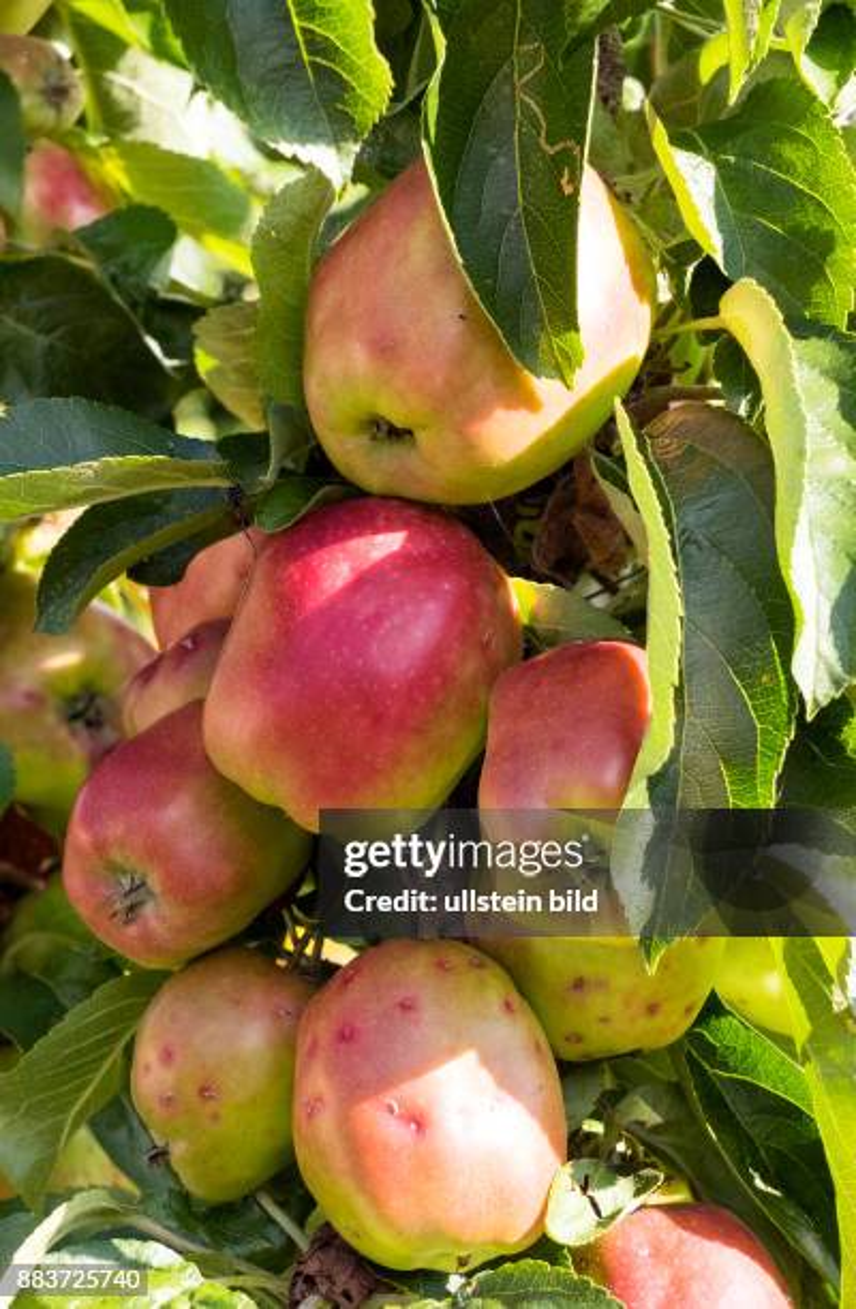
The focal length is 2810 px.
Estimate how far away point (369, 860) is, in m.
0.61
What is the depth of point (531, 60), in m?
0.59
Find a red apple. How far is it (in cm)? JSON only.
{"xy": [360, 661], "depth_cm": 59.1}
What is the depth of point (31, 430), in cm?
63.7
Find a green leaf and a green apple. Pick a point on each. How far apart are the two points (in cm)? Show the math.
Green leaf: at (711, 653), depth ≈ 58.1 cm
Green apple: at (454, 360), depth ≈ 58.5 cm
Gap in the image plane ≈ 8.1 cm
Depth gap = 58.5 - 58.1 = 0.4 cm
Distance = sqrt(gap in the image plane^2 + depth gap^2) = sqrt(8.1^2 + 0.4^2) = 8.1 cm
